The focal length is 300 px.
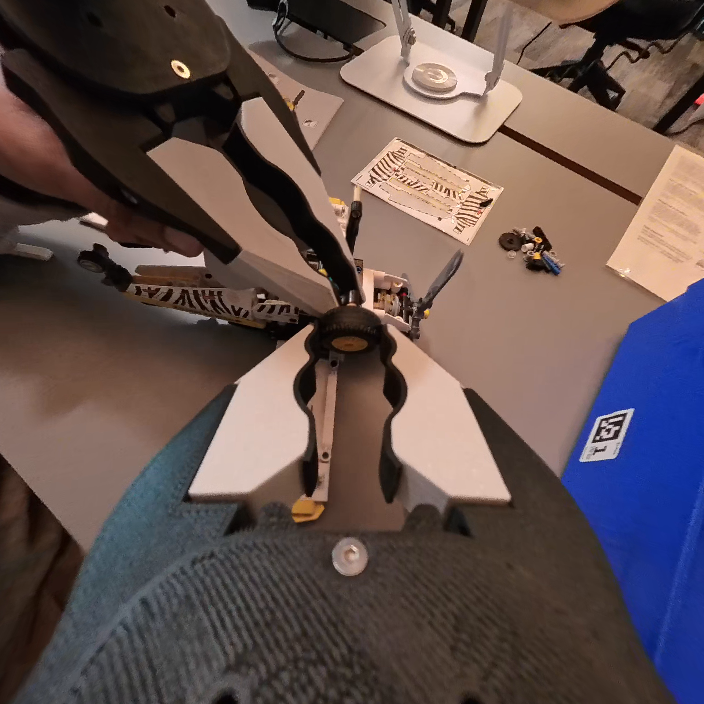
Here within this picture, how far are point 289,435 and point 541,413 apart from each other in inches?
9.26

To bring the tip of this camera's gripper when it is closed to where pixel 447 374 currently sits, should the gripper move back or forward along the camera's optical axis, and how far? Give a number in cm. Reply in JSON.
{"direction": "back", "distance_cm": 5.4}

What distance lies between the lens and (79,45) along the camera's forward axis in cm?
8.6

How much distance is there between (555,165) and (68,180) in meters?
0.473

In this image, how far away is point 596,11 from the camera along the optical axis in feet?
0.781

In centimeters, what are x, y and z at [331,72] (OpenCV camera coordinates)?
(-2.9, -38.5, 40.6)

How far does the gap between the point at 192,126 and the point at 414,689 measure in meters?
0.178

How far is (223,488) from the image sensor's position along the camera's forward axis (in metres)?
0.064

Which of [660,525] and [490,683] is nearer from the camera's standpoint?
[490,683]

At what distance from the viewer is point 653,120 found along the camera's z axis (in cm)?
175.9

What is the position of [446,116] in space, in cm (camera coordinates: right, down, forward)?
(12.2, -30.5, 38.3)

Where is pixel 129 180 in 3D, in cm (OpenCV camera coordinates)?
(-7.0, -5.4, 9.3)

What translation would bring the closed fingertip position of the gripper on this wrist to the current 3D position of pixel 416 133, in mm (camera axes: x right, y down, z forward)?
(80, -259, 217)

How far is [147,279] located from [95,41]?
130 millimetres

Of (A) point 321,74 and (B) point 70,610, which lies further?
(A) point 321,74

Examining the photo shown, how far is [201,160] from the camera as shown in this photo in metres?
0.109

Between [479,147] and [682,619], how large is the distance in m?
0.442

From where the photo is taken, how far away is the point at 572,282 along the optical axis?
11.65 inches

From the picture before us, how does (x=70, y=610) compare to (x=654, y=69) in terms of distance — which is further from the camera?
(x=654, y=69)

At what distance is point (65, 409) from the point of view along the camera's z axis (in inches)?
8.16

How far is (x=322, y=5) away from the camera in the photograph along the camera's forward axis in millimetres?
478

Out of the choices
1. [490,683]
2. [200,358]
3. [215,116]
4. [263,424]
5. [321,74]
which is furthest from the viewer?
[321,74]

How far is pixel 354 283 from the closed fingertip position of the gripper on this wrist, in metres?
0.021

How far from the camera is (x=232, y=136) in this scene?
0.412ft

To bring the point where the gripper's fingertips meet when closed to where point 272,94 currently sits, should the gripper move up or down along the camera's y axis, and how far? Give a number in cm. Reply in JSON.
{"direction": "up", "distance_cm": 10.5}

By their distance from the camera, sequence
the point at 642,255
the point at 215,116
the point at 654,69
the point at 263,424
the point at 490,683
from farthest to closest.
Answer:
the point at 654,69 > the point at 642,255 > the point at 215,116 > the point at 263,424 > the point at 490,683

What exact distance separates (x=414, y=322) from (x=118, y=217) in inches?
7.08
